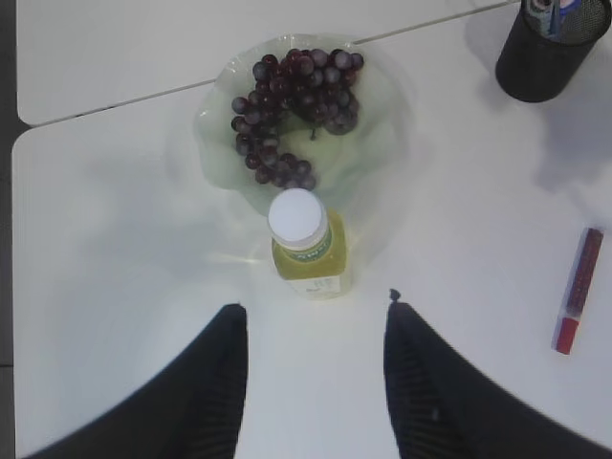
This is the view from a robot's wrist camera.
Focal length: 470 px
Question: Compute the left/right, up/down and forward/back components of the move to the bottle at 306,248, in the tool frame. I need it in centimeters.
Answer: 0.4 to the left, 6.7 down and 19.6 forward

